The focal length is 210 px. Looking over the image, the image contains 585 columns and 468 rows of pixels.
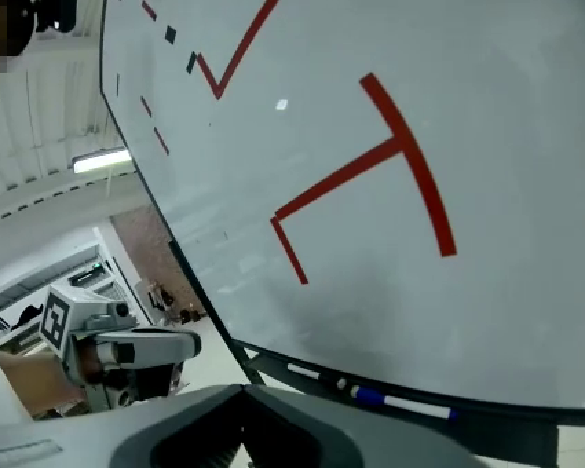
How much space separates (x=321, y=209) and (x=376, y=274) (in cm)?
7.1

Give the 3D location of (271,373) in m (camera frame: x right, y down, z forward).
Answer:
(-0.026, 0.229, 0.293)

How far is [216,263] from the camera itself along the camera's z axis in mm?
363

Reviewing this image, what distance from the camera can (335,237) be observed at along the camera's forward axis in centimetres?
18.5

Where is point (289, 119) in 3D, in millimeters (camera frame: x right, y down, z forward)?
(1, -95, 169)

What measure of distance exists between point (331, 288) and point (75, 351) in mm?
267

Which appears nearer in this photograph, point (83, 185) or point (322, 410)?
point (322, 410)

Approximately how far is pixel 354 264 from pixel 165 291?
511.0 cm

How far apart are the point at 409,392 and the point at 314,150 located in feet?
0.816

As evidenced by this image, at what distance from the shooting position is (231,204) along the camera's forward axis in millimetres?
262

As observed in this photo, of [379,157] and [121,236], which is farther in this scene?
[121,236]

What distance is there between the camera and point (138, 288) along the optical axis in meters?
4.083

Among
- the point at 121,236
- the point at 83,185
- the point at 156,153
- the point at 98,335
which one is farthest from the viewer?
the point at 121,236

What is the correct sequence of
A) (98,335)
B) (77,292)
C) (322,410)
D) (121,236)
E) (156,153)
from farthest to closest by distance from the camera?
(121,236) > (156,153) > (77,292) > (98,335) > (322,410)

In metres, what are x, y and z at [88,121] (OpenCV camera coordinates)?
(-1.751, -1.173, 1.294)

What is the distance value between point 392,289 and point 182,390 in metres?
2.339

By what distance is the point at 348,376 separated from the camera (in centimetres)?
22.8

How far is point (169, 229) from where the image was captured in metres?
0.469

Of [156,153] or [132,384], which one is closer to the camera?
[132,384]

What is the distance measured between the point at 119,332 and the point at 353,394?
10.90 inches

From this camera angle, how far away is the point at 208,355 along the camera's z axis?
204.1 cm

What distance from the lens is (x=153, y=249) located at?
12.895ft

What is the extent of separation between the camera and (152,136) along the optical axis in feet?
1.107
